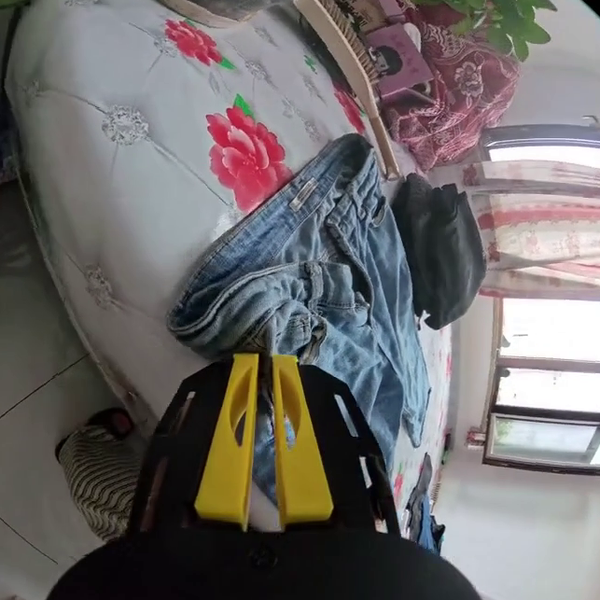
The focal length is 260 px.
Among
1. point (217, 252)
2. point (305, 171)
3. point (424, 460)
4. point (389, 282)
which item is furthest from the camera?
point (424, 460)

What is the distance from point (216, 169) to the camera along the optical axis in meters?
0.228

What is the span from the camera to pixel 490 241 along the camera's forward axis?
159.0 cm

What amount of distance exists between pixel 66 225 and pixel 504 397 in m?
3.155

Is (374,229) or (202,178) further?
(374,229)

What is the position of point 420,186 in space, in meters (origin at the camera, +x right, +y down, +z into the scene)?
(0.382, -0.372, 0.773)

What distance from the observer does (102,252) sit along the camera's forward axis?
0.158 m

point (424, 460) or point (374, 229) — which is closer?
point (374, 229)

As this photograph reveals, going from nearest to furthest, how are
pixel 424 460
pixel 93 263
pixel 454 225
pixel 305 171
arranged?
pixel 93 263 → pixel 305 171 → pixel 454 225 → pixel 424 460

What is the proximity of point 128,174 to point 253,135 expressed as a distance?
0.561ft

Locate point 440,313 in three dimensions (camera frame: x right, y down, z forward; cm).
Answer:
(45.9, 2.9, 80.0)

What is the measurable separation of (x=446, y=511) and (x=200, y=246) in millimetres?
3186

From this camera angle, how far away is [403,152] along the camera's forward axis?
41.33 inches

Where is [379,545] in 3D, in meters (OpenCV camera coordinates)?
(0.020, 0.053, 0.040)

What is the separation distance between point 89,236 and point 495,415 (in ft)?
10.370

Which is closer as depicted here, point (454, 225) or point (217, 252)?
point (217, 252)

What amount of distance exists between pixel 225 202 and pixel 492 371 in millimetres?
2699

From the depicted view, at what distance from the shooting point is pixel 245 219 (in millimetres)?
251

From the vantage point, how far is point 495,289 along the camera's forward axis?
1.625 m

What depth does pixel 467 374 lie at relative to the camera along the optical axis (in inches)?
84.71

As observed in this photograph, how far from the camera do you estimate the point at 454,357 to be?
7.024 feet

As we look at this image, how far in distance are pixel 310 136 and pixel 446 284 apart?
22.78 inches

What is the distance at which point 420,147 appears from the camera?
45.97 inches
